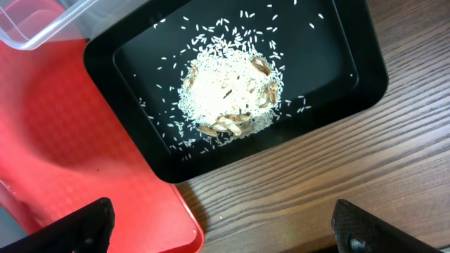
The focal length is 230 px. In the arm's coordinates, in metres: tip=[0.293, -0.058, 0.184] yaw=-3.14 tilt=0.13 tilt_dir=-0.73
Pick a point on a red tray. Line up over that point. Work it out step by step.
Red tray: pixel (72, 161)
Going straight down, the gripper lands at: (239, 103)
Offset right in the image ~ -0.246 m
Offset up in the image ~ -0.101 m
Image right, in the arm's axes = (cos(yaw), sin(yaw)) = (cos(-3.14), sin(-3.14)) = (-1.000, -0.002)
Image up, in the arm's axes = (-sin(yaw), cos(yaw)) = (0.002, -1.000)
Move = offset right * image right + offset up * image up = -0.246 * (-1.000, -0.002) + (-0.101) * (0.002, -1.000) = (0.246, 0.101) m
New position = tip + move = (0.293, -0.058) + (0.246, 0.101) = (0.539, 0.043) m
Length of the move = sqrt(0.246**2 + 0.101**2) = 0.266 m
Lined up before the move (within 0.02 m)? 0.266 >= 0.02, so no
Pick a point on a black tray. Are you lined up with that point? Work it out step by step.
Black tray: pixel (335, 72)
Going straight down, the gripper lands at: (239, 103)
Offset right in the image ~ 0.104 m
Offset up in the image ~ 0.038 m
Image right, in the arm's axes = (cos(yaw), sin(yaw)) = (cos(-3.14), sin(-3.14)) = (-1.000, -0.002)
Image up, in the arm's axes = (-sin(yaw), cos(yaw)) = (0.002, -1.000)
Move = offset right * image right + offset up * image up = 0.104 * (-1.000, -0.002) + 0.038 * (0.002, -1.000) = (-0.104, -0.038) m
New position = tip + move = (0.293, -0.058) + (-0.104, -0.038) = (0.189, -0.096) m
Length of the move = sqrt((-0.104)**2 + (-0.038)**2) = 0.111 m
Lined up (within 0.02 m)? 0.111 >= 0.02, so no
